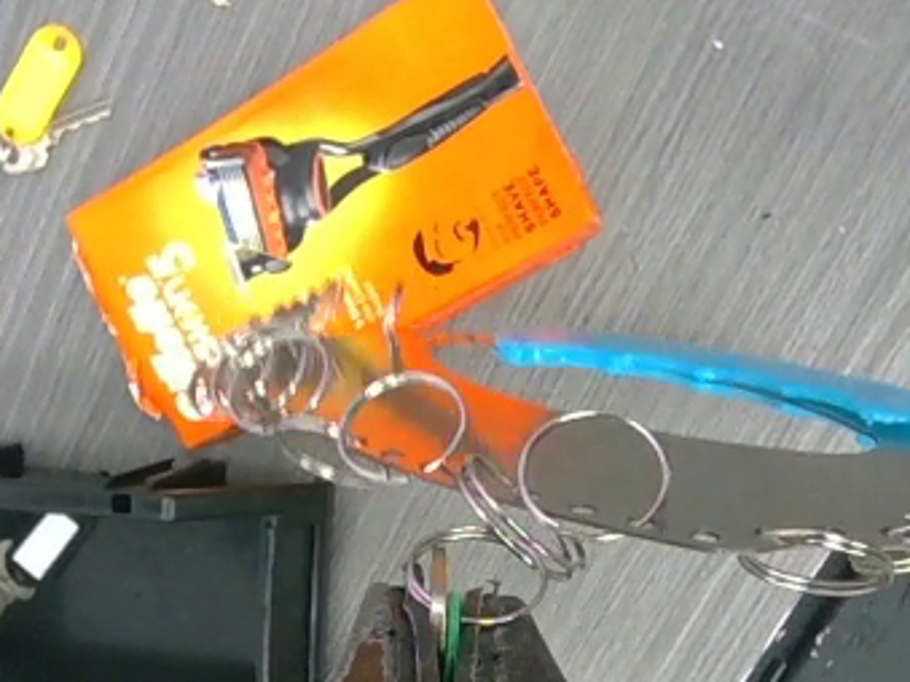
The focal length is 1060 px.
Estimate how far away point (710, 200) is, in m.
0.373
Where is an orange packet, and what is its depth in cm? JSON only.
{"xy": [406, 165], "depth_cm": 36.8}
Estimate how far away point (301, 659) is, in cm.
39.1
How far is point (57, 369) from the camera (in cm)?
42.6
